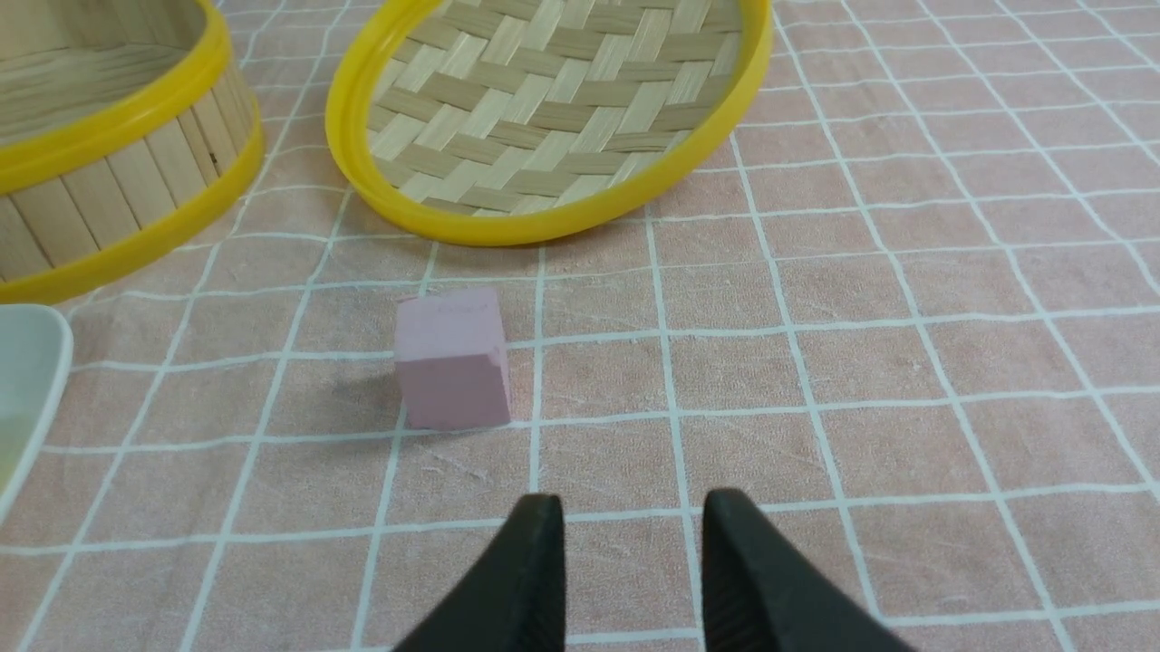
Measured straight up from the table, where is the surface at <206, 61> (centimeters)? roughly 6.0 centimeters
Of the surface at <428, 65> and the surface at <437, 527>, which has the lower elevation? the surface at <437, 527>
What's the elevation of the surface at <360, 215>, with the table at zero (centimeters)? roughly 0.0 centimeters
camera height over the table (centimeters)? roughly 21.3 centimeters
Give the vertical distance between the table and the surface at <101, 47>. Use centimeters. roughly 2.9 centimeters
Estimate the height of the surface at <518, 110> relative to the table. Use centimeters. roughly 1.6 centimeters
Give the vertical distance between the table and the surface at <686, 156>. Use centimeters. roughly 3.0 centimeters
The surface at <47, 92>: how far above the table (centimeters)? roughly 2.7 centimeters
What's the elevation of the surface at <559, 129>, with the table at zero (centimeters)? roughly 1.6 centimeters
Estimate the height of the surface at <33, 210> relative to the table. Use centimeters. roughly 4.1 centimeters
